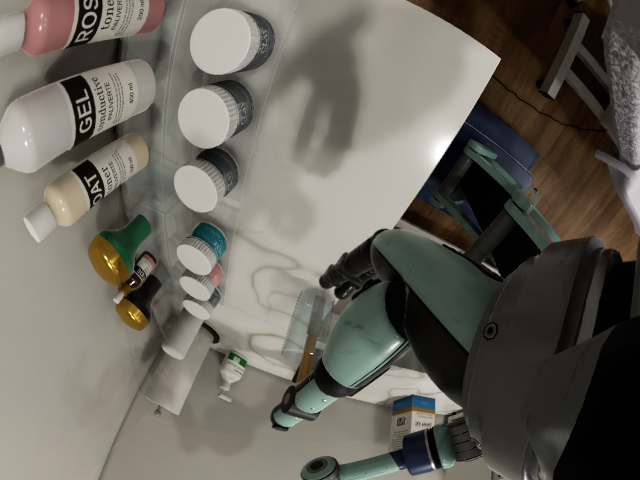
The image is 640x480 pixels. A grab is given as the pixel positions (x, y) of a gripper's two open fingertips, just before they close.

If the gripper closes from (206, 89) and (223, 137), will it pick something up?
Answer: No

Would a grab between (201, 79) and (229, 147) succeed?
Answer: Yes

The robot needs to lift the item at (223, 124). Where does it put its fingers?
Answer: [[204, 77], [231, 146]]

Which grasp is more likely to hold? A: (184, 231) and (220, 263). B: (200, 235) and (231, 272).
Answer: A

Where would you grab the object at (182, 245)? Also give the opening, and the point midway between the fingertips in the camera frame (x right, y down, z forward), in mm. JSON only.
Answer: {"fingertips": [[182, 230], [223, 264]], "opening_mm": 88, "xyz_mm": [-192, 13, 394]}

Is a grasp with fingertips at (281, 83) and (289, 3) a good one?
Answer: No

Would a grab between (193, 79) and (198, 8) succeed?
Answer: No

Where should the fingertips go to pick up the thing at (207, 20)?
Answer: [[232, 5], [236, 79]]

